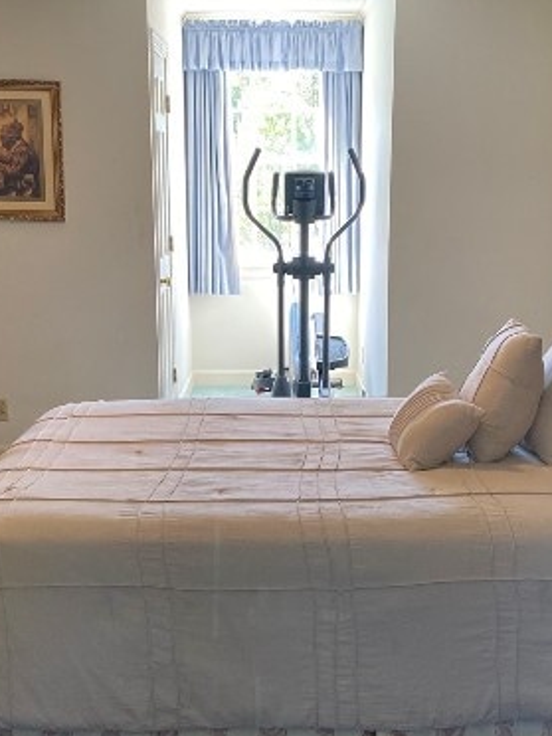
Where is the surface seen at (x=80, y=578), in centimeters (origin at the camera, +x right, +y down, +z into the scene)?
(-41, 44, 226)

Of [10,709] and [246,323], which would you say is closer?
[10,709]

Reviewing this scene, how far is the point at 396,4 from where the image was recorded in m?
5.03

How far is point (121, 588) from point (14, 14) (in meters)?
3.60

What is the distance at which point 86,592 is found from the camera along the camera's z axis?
2.26 meters

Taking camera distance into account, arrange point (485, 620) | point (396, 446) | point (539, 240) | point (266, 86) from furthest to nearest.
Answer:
point (266, 86) → point (539, 240) → point (396, 446) → point (485, 620)

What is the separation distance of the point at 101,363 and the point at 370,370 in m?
1.64

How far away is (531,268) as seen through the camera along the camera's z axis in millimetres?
5195

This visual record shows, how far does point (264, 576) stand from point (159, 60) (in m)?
3.97

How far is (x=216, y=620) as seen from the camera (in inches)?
88.5

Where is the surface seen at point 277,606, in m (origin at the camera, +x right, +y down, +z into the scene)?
(0.00, 0.50, 2.25)

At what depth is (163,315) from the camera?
18.7 feet

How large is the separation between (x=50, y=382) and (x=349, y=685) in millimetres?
3392

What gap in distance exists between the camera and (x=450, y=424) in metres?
2.70

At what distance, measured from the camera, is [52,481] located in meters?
2.61

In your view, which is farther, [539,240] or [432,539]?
[539,240]

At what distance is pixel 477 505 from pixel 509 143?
3093 mm

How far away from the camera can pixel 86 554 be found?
2.28 meters

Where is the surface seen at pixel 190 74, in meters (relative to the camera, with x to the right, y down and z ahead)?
(-0.54, -1.86, 7.03)

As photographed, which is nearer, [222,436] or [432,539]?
[432,539]

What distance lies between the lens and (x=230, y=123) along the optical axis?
716 cm

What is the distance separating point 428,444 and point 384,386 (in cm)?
273

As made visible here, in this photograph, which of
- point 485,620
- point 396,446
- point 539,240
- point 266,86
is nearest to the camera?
point 485,620
